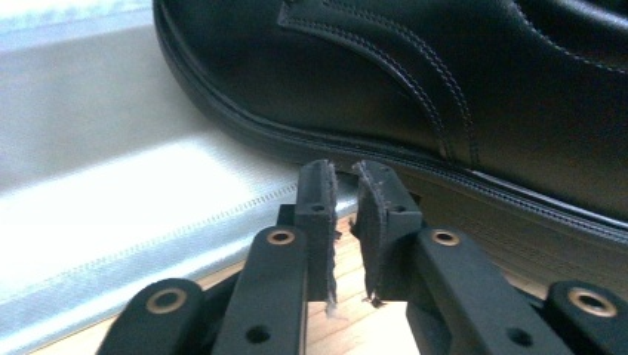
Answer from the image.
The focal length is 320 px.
<question>How do the shoe at (415, 82) and the spot at (111, 24) compare, which is closer to the camera?
(A) the spot at (111, 24)
(B) the shoe at (415, 82)</question>
<answer>B</answer>
<question>Estimate the true distance between the spot at (264, 249) and the spot at (178, 228).
(A) 45.0 cm
(B) 16.2 cm
(C) 9.8 cm
(D) 27.0 cm</question>
<answer>C</answer>
<question>Estimate the extra distance from the camera to the spot at (132, 18) compared with the spot at (575, 96).
(A) 16.5 cm
(B) 1.9 cm
(C) 4.0 cm
(D) 8.1 cm</question>
<answer>A</answer>
<question>In three-dimensional space, how far apart are the spot at (132, 18) and the shoe at (415, 82)?
(A) 25.3 cm
(B) 16.2 cm</question>
<answer>A</answer>
<question>camera to the spot at (264, 249) longer than camera to the spot at (178, 228)?
(A) Yes
(B) No</question>
<answer>B</answer>
<question>How far is the spot at (42, 275) from me, looking through this camera?
(A) 13.5 cm
(B) 7.5 cm</question>
<answer>A</answer>
<question>Distance of the spot at (221, 123) from camera < 30 cm?
(A) No
(B) Yes</question>
<answer>B</answer>
<question>Measure how far the spot at (111, 24) and the spot at (575, 96) are from each other.
(A) 14.3 cm
(B) 30.3 cm
(C) 64.4 cm</question>
<answer>B</answer>
